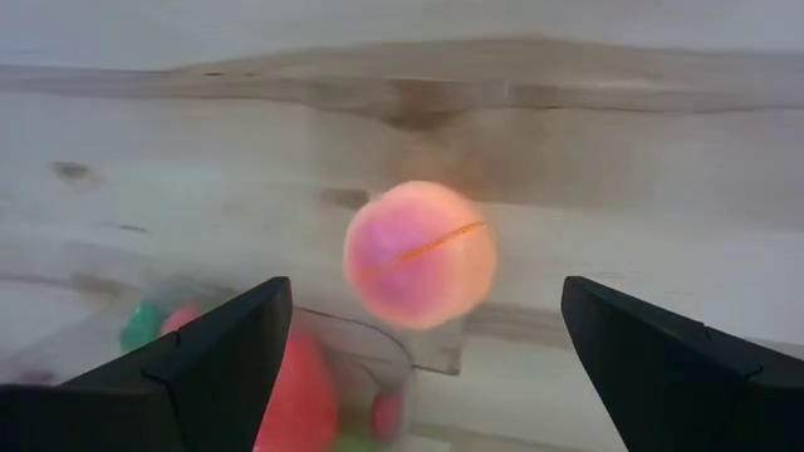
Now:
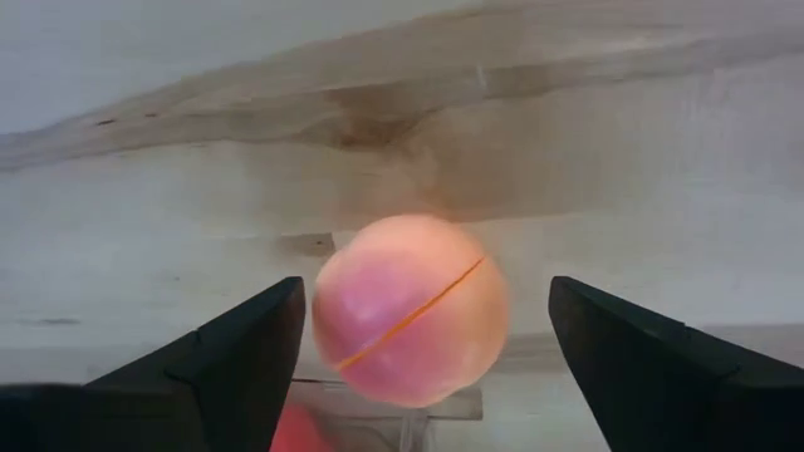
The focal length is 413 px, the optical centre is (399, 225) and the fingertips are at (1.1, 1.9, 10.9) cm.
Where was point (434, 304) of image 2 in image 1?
[436, 246]
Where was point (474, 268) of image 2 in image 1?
[471, 228]
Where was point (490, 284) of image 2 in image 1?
[480, 243]
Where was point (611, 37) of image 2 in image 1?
[611, 76]
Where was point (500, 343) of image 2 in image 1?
[484, 290]
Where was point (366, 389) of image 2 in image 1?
[375, 303]
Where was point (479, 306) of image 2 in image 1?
[466, 257]
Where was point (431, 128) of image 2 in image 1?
[463, 122]
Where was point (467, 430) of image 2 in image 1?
[444, 382]
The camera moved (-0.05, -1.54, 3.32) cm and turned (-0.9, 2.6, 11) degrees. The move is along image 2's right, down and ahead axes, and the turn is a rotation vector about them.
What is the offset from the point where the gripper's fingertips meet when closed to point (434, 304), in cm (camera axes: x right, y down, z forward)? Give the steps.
Same point in image 1: (436, 246)
Lens distortion: small
Without the rotation = (436, 246) rotated by (0.9, -2.6, -11) degrees = (420, 234)
Disparity in y = 234 - 304 = -70 px
Pixels from centre = 234 - 225 = 9 px
Depth = (focal length · move down - pixels from centre · move ahead) / disparity = (413 · (-1.54) - 9 · 3.32) / (-70) = (-636.02 - 29.88) / (-70) = -665.9 / (-70) = 9.5 cm
Right of the camera = (x - centre x) · depth / focal length = (434 - 399) · 9.5 / 413 = 0.8 cm
Down from the camera = (y - centre y) · depth / focal length = (304 - 225) · 9.5 / 413 = 1.8 cm
From the fingertips = (right, down, depth) - fingertips = (0.8, 1.8, 9.5) - (1.1, 1.9, 10.9) = (-0.3, -0.1, -1.4) cm
Between the fingers? yes
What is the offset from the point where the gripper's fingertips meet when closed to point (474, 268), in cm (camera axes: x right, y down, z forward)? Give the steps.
Same point in image 1: (471, 228)
Lens distortion: small
Without the rotation = (471, 228) rotated by (0.9, -2.6, -11) degrees = (451, 210)
Disparity in y = 210 - 268 = -58 px
Pixels from centre = 210 - 225 = -15 px
Depth = (focal length · move down - pixels from centre · move ahead) / disparity = (413 · (-1.54) - (-15) · 3.32) / (-58) = (-636.02 - (-49.8)) / (-58) = -586.22 / (-58) = 10.1 cm
Right of the camera = (x - centre x) · depth / focal length = (474 - 399) · 10.1 / 413 = 1.8 cm
Down from the camera = (y - centre y) · depth / focal length = (268 - 225) · 10.1 / 413 = 1.1 cm
From the fingertips = (right, down, depth) - fingertips = (1.8, 1.1, 10.1) - (1.1, 1.9, 10.9) = (0.7, -0.8, -0.8) cm
Between the fingers? maybe
